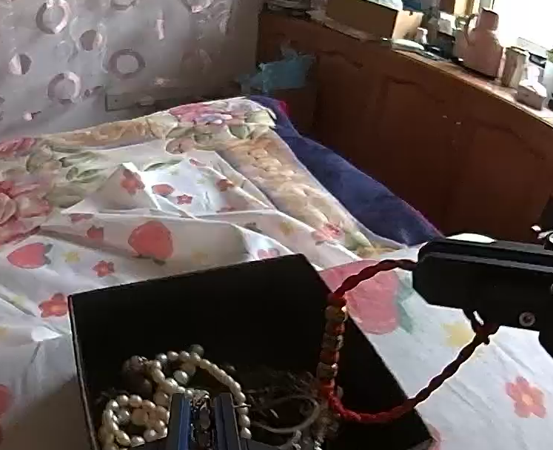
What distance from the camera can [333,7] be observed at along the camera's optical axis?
67.90 inches

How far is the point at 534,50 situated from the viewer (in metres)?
1.436

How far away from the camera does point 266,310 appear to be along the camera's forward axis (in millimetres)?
249

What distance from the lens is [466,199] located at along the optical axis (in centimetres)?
141.8

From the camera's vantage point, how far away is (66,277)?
668 millimetres

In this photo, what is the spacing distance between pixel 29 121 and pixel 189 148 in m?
1.023

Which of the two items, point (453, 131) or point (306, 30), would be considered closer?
point (453, 131)

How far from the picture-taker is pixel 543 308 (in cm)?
11.4

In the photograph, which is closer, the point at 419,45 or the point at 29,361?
the point at 29,361

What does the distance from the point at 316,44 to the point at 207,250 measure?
141.0 centimetres

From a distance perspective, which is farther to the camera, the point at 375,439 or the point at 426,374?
the point at 426,374

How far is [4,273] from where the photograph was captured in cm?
64.6

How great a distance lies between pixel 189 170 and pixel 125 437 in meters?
0.894

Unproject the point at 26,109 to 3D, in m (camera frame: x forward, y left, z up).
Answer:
(1.661, 1.014, 0.520)

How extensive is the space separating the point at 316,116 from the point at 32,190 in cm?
130.6

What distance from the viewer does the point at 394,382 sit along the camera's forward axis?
184 millimetres

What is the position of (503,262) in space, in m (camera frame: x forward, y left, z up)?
(0.125, -0.069, -0.009)

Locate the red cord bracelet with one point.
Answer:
(389, 409)
